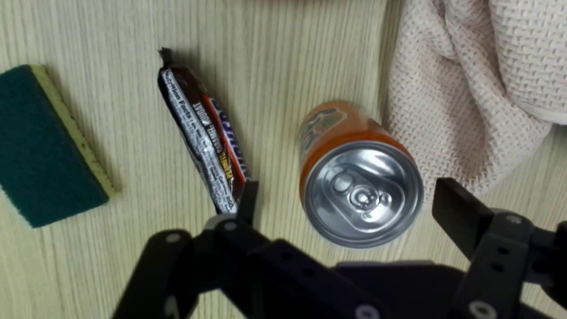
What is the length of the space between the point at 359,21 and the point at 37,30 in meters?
0.22

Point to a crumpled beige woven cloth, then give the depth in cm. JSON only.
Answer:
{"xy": [447, 110], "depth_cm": 22.0}

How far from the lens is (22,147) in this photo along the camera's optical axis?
23.2 cm

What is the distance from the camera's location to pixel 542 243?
4.22 inches

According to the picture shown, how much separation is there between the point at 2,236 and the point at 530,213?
440mm

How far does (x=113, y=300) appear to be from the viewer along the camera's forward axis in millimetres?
297

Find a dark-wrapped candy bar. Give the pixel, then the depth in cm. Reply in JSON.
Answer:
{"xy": [206, 133], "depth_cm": 22.2}

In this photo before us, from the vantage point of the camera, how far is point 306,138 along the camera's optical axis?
0.18 metres

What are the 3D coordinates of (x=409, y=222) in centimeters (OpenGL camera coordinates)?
(5.7, -3.1, -14.9)

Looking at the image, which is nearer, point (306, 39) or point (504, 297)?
point (504, 297)

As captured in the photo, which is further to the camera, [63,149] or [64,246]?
[64,246]

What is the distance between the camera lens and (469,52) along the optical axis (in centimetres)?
18.8

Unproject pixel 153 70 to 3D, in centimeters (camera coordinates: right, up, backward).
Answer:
(-9.5, 6.1, -23.1)

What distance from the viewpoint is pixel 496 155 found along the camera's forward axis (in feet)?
0.63

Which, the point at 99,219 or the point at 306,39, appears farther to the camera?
the point at 99,219

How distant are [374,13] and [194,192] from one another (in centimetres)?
18.8

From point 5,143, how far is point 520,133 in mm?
340

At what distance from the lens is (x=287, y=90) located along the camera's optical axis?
234 millimetres

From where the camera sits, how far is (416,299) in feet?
0.27
